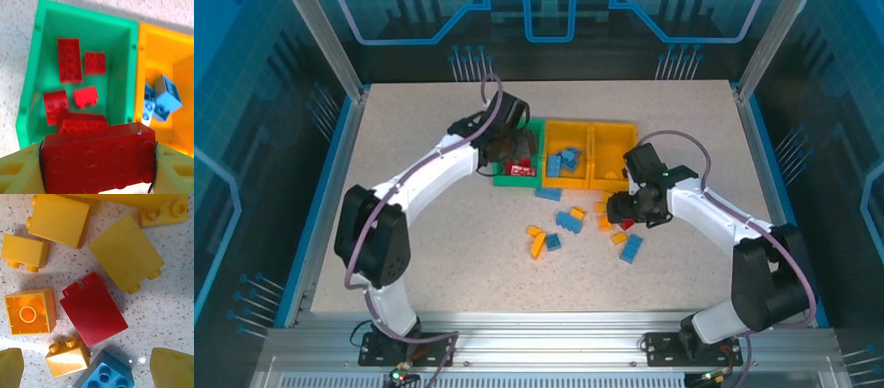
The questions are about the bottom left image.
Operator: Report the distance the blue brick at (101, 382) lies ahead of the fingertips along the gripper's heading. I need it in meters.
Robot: 0.025 meters
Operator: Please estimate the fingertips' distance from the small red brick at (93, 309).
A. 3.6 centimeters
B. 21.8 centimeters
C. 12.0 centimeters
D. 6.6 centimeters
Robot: A
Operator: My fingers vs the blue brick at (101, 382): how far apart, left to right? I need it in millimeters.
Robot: Right 12 millimeters
